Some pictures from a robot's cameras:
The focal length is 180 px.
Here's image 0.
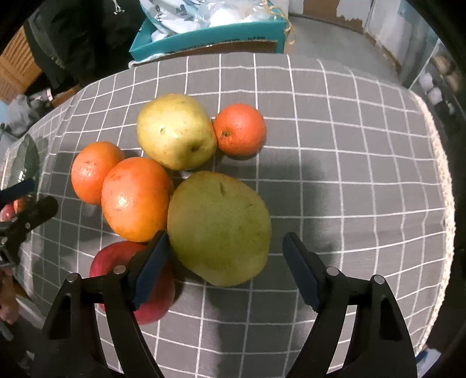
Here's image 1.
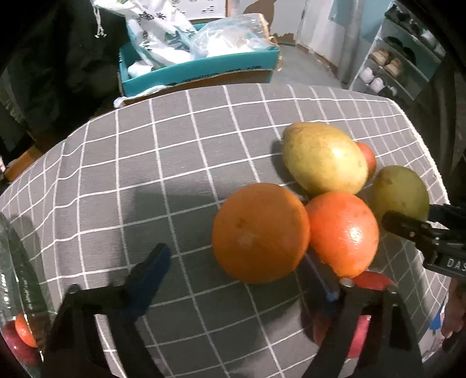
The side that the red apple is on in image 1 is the right.
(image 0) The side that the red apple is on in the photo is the left.
